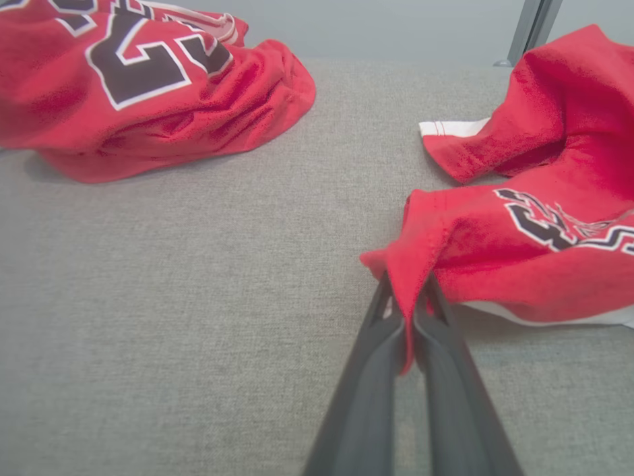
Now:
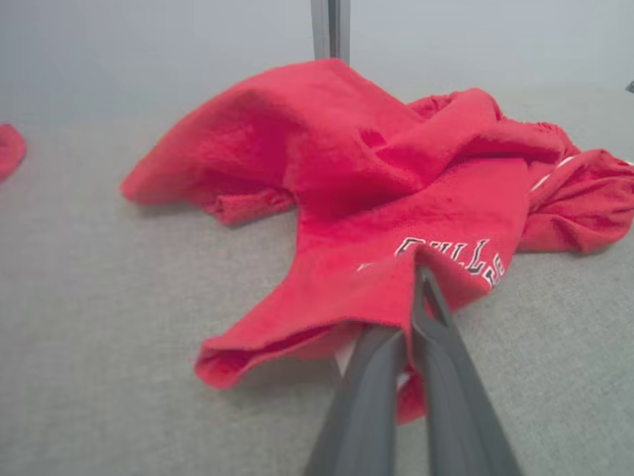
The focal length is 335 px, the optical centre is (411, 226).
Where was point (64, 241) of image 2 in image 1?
[381, 182]
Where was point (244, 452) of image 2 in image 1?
[563, 416]
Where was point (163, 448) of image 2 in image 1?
[500, 391]
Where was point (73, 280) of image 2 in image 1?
[399, 221]
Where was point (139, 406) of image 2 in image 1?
[476, 349]
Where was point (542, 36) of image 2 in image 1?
out of view
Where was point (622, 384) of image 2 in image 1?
out of view
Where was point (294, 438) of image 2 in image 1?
[601, 417]
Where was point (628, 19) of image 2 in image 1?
out of view
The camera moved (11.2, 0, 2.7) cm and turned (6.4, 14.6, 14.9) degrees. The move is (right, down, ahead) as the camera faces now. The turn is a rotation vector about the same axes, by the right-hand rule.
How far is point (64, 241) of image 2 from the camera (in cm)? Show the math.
Match in image 1: (381, 182)
Lens distortion: too large to triangulate
Depth by eye ≈ 17.2 cm
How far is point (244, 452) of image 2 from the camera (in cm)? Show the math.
Match in image 1: (563, 416)
Lens distortion: too large to triangulate
Depth by eye ≈ 12.1 cm
